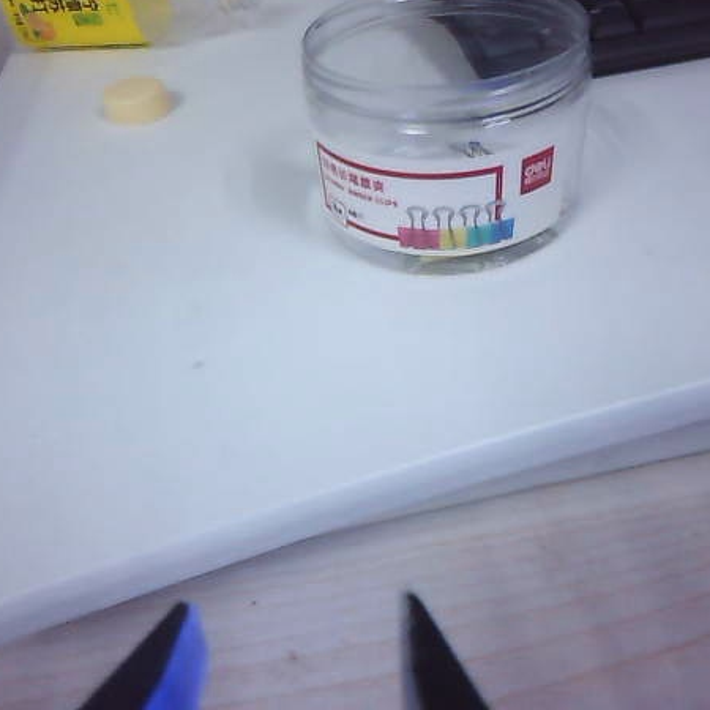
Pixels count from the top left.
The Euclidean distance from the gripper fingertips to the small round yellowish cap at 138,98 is three hundred thirty-four millimetres.
